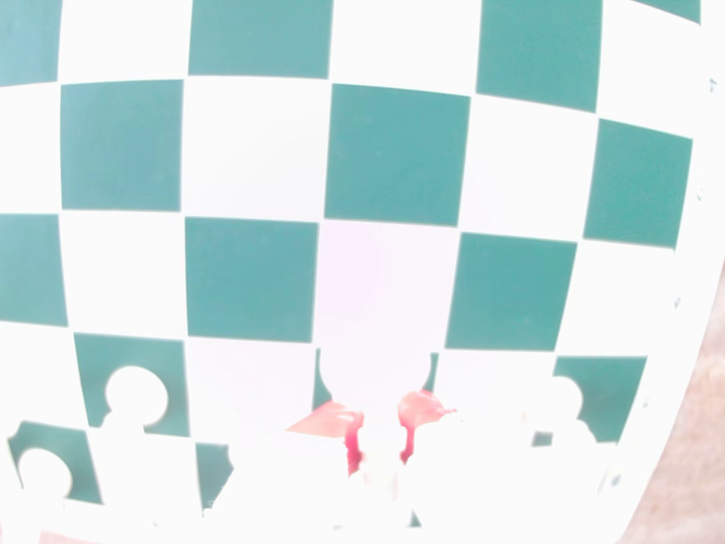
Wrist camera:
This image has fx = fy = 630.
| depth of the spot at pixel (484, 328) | 18.0 centimetres |
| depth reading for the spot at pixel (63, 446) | 18.5 centimetres |
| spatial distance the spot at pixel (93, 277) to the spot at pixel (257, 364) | 5.5 centimetres |
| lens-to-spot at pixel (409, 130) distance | 15.8 centimetres |
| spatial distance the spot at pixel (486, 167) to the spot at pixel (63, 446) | 16.4 centimetres |
